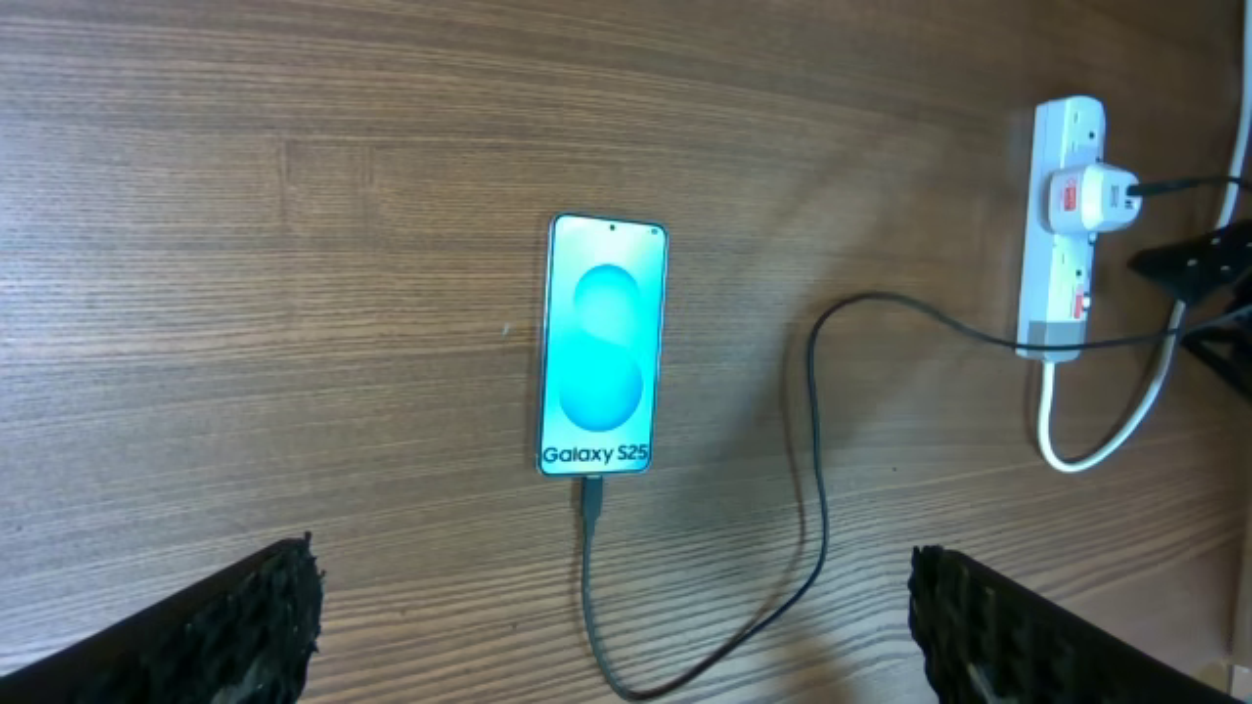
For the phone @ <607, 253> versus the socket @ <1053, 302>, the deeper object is the socket.
